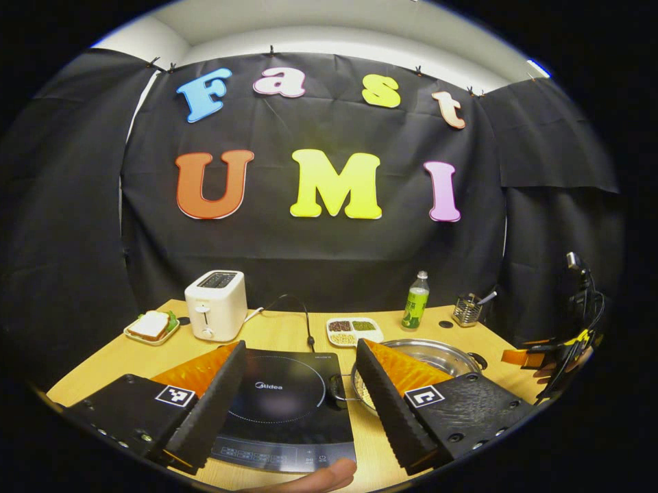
**Length of the straight line joining the divided snack tray seen at column 353, row 331 and the pot seen at column 427, row 352?
(A) 14.4 centimeters
(B) 21.9 centimeters**
B

**How far does the green bottle seen at column 416, row 301 lie from the point of view of this shot?
(A) 53.1 centimeters
(B) 354.6 centimeters
(C) 188.3 centimeters
(D) 100.0 centimeters**
A

**Quick check: how far is the point at column 372, row 166 from the white toaster seen at column 216, row 305?
(A) 73.0 centimeters
(B) 122.7 centimeters**
A

**What's the camera depth reading for the cooktop seen at column 282, row 404?
(A) 12.8 centimeters
(B) 24.5 centimeters**
B

**For the log: distance between the cooktop seen at column 282, row 404 and the sandwich plate seen at column 151, row 326?
(A) 17.9 centimeters
(B) 38.3 centimeters**
B

**In this image, which is closer: the point at column 297, row 84 or the divided snack tray seen at column 353, row 331?
(A) the divided snack tray seen at column 353, row 331
(B) the point at column 297, row 84**
A

